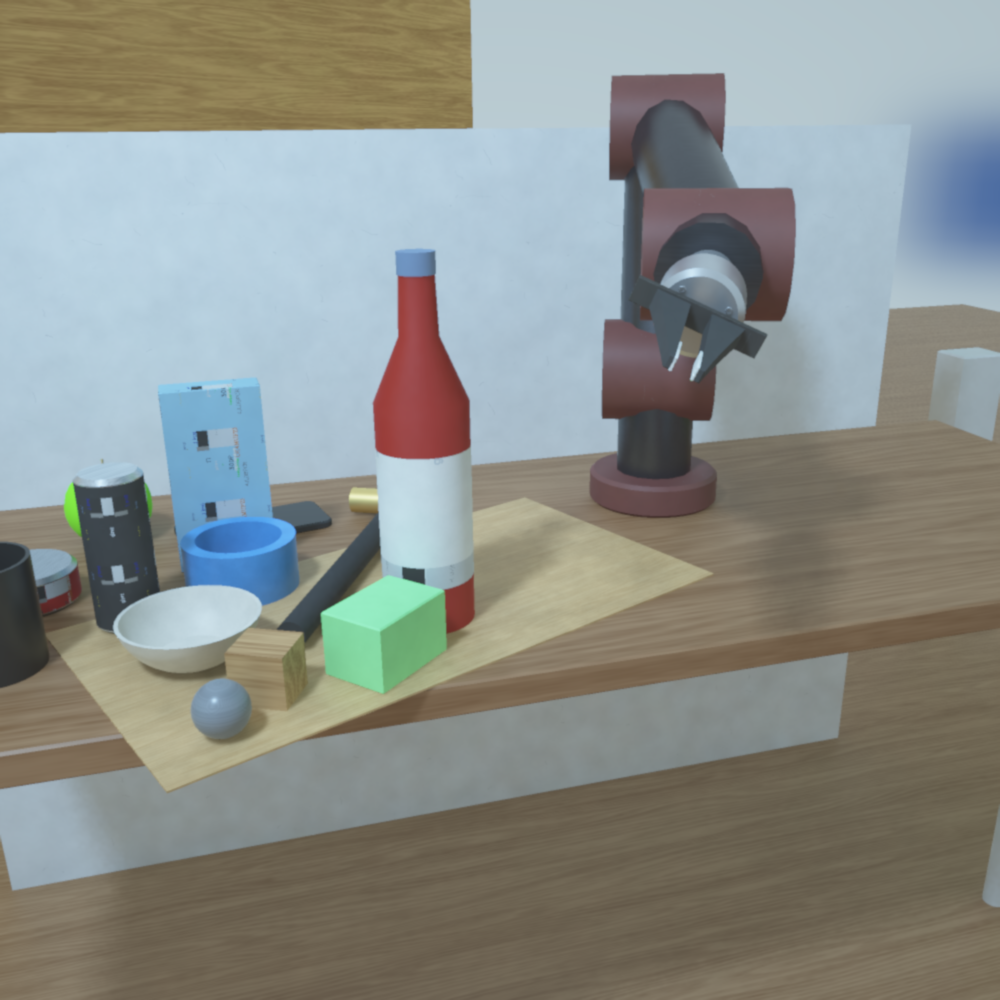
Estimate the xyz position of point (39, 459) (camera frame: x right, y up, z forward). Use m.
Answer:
(-0.574, 0.050, 1.237)

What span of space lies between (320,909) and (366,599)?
810 millimetres

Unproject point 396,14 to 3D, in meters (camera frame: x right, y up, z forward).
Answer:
(-0.533, 2.500, 5.109)

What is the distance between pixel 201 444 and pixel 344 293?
1.423 ft

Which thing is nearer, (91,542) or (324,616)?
(324,616)

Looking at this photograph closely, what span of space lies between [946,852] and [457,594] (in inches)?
41.73

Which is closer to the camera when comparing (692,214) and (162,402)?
(692,214)

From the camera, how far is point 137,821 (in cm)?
143.6

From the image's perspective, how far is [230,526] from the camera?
0.919 meters

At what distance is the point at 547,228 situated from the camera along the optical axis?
1.316 meters

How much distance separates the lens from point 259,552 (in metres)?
0.851

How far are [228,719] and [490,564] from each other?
0.345 meters

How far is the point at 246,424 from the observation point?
908 mm

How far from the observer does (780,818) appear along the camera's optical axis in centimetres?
154.6

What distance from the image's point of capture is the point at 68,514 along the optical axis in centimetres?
97.3

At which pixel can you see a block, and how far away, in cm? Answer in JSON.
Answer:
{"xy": [269, 667], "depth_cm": 69.1}

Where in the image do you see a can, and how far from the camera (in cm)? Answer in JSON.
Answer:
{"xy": [115, 538], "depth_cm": 78.3}

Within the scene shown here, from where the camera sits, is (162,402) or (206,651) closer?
(206,651)

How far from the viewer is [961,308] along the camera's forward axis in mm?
6093
